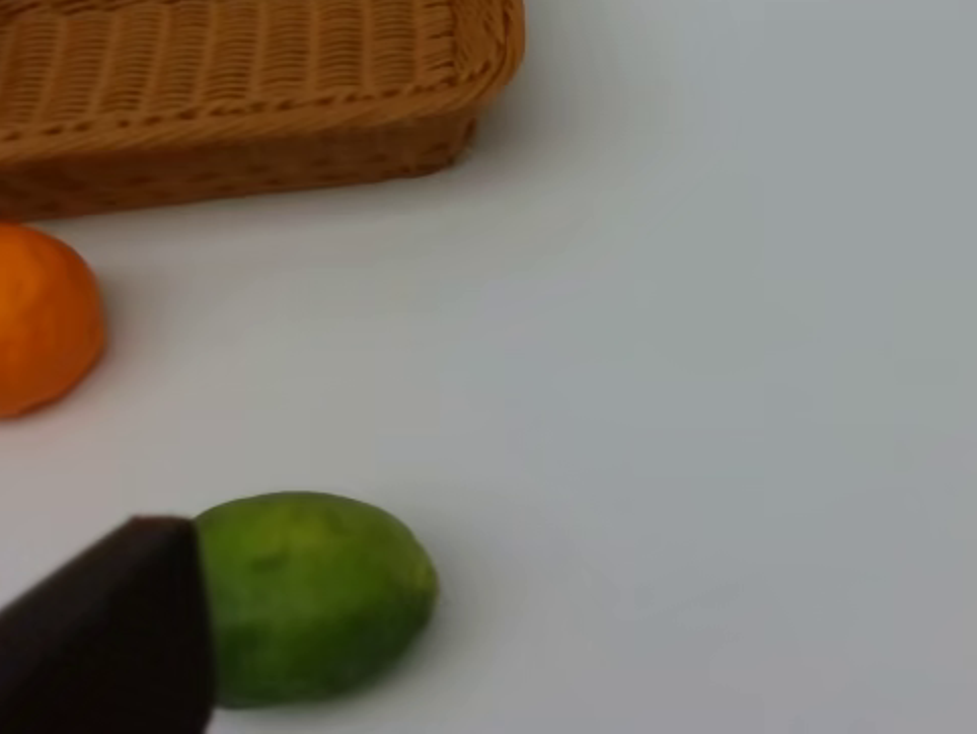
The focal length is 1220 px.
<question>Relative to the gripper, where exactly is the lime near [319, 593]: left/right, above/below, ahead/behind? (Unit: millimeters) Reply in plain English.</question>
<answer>You'd move 93 mm to the left, 146 mm down and 185 mm forward.</answer>
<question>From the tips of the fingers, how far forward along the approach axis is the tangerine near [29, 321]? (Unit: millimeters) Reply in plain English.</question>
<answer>About 298 mm, forward only.</answer>
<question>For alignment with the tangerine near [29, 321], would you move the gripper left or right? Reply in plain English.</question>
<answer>Left, I think.</answer>
